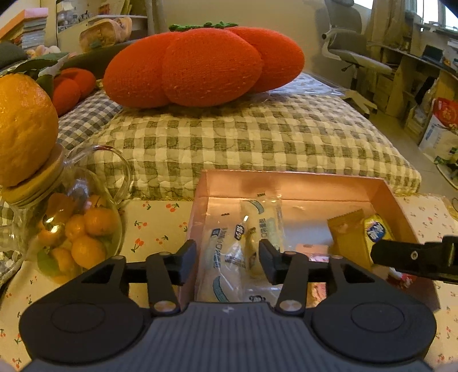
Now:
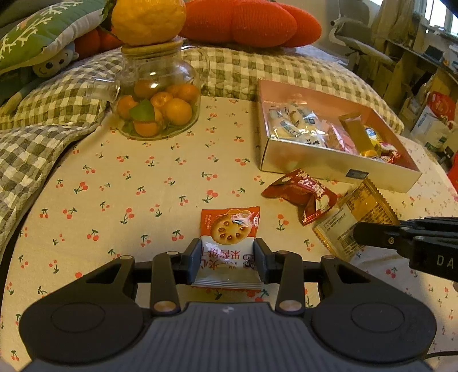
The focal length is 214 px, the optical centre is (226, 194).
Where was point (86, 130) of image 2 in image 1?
[11, 270]
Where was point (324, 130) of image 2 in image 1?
hidden
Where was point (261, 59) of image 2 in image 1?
[212, 128]
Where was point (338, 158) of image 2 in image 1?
hidden
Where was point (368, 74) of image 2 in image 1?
[367, 86]
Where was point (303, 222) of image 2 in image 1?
out of view
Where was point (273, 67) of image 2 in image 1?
[229, 140]
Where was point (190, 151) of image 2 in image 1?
hidden
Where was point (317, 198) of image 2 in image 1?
out of view
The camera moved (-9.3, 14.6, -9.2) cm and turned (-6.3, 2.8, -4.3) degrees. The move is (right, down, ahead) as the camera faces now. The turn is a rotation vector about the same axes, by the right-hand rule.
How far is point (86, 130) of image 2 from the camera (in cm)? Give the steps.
Same point in image 1: (11, 270)
Lens distortion: too large to triangulate
Depth by eye ≈ 23.4 cm
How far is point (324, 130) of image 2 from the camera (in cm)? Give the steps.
Same point in image 1: hidden, so can't triangulate
Depth by eye ≈ 28.0 cm
